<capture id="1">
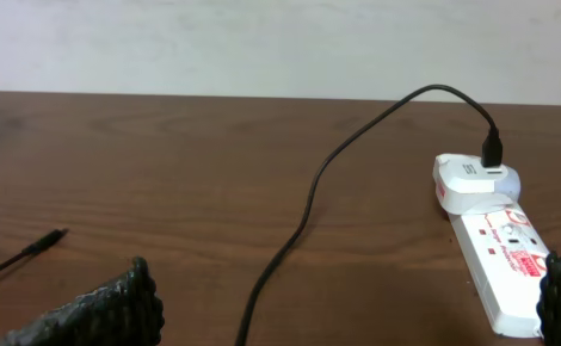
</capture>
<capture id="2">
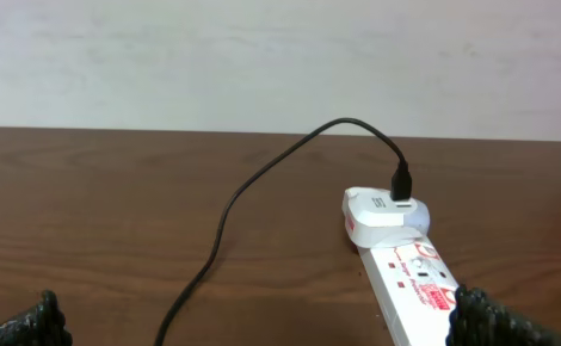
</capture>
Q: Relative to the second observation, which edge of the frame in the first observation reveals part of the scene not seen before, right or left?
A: left
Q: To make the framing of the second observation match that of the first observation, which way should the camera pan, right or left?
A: left
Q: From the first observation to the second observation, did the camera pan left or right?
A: right
